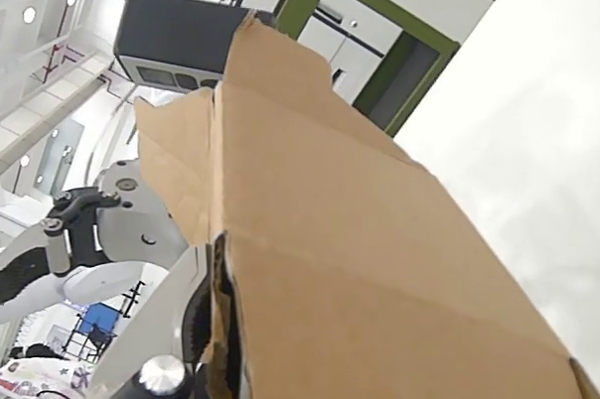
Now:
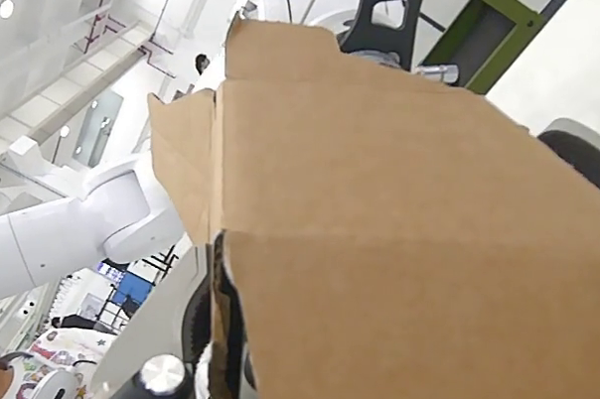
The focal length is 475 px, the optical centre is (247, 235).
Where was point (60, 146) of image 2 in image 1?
[20, 176]
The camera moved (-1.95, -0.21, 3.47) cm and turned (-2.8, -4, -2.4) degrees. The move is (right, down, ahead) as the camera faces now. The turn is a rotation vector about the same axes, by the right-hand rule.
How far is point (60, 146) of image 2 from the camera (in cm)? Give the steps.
Match in image 1: (20, 176)
Lens distortion: small
Without the rotation = (20, 176) rotated by (2.8, 4, 2.4) degrees = (61, 146)
Shift in x = 61 - 60 = 1 px, too small to triangulate
Depth: about 556.7 cm
